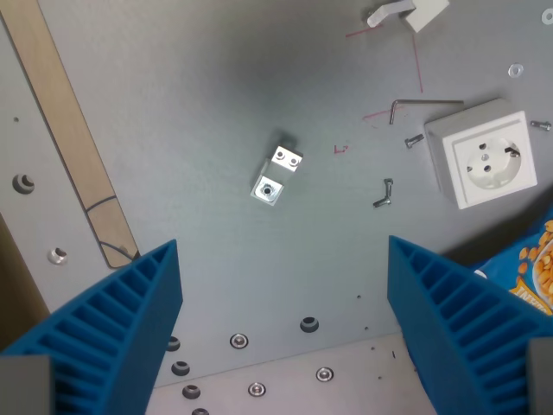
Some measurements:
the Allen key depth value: 38.0 centimeters
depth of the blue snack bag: 38.7 centimeters
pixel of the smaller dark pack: not in the image
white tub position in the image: not in this picture
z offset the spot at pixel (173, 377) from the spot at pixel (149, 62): 10.6 centimeters
